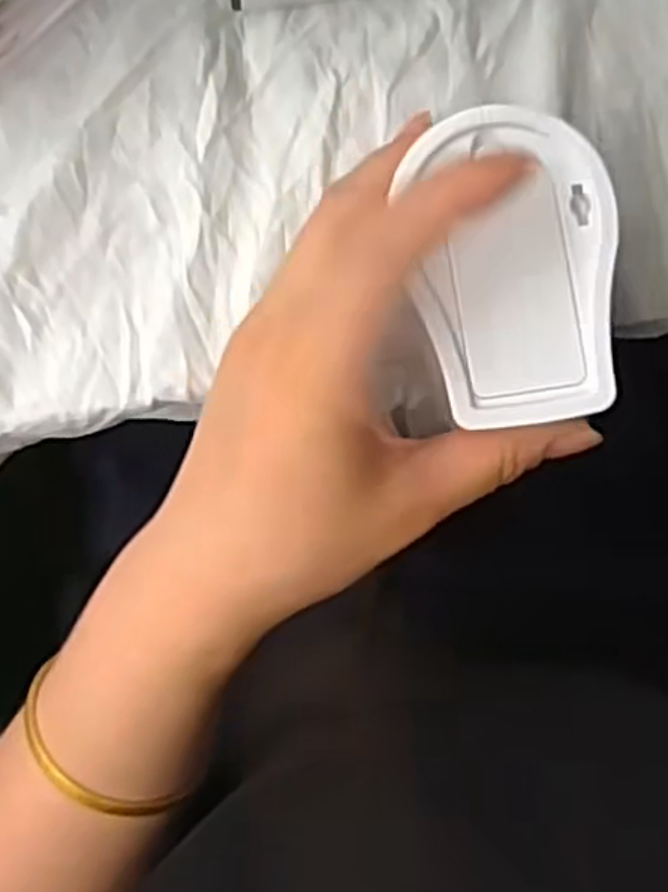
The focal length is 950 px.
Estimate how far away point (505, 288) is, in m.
0.263
